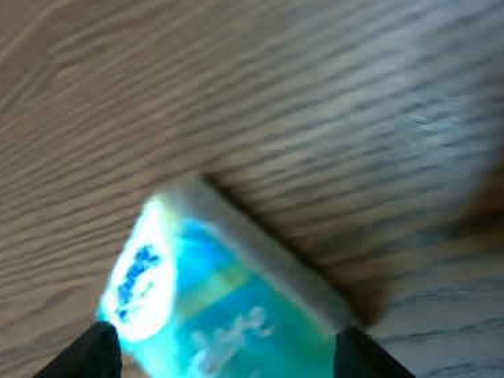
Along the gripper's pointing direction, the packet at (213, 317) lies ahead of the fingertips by 16 mm.
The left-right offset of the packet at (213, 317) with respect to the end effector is 6 mm left.
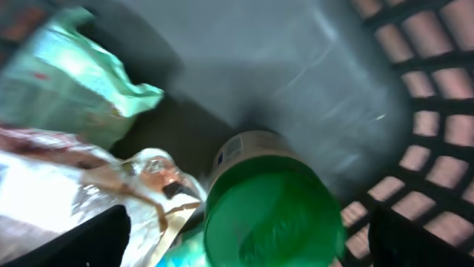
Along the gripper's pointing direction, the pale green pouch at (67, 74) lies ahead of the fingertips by 69 mm.
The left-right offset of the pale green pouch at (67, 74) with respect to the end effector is 99 mm left.
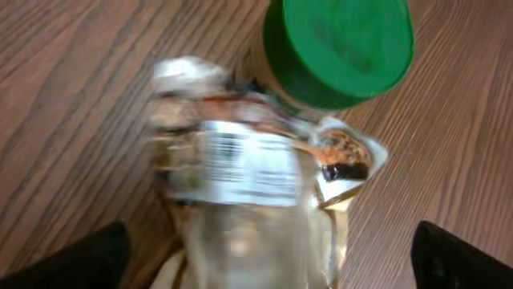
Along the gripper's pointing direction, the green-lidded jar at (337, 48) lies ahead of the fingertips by 42 mm.
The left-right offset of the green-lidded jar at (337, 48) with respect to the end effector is 33 mm right.
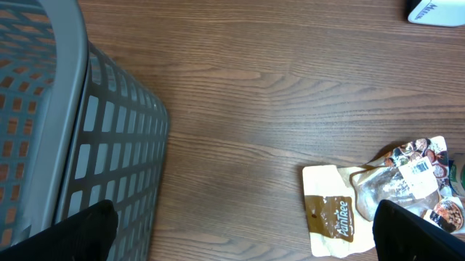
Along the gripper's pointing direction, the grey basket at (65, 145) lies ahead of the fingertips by 49 mm.
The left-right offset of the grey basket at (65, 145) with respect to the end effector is 98 mm left.
